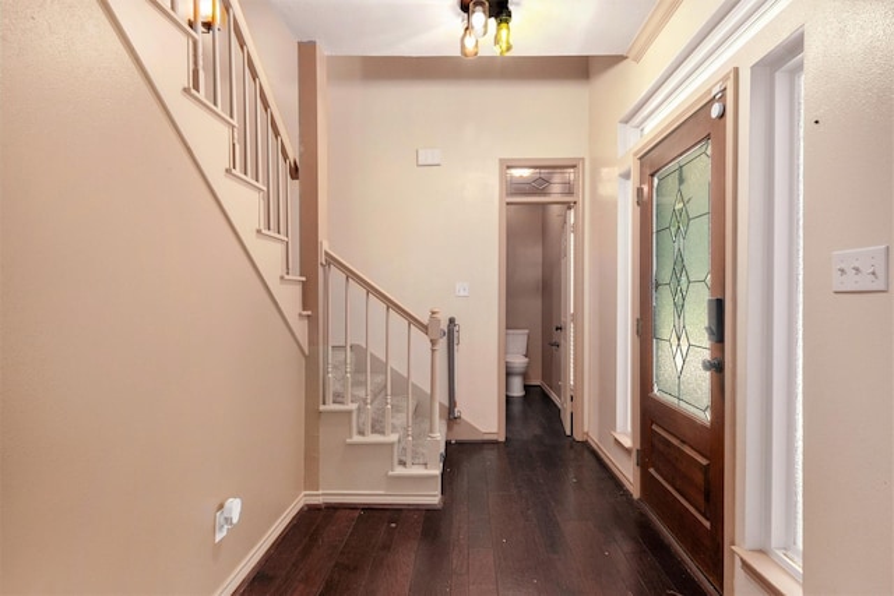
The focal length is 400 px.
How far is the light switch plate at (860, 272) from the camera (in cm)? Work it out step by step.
Opposite edges: (832, 269), (888, 269)
Actual span ≈ 13.6 cm
Apparent span = 888 − 832 = 56 px
Depth = focal length × actual span ÷ apparent span = 400 × 13.6 ÷ 56 = 97.1 cm
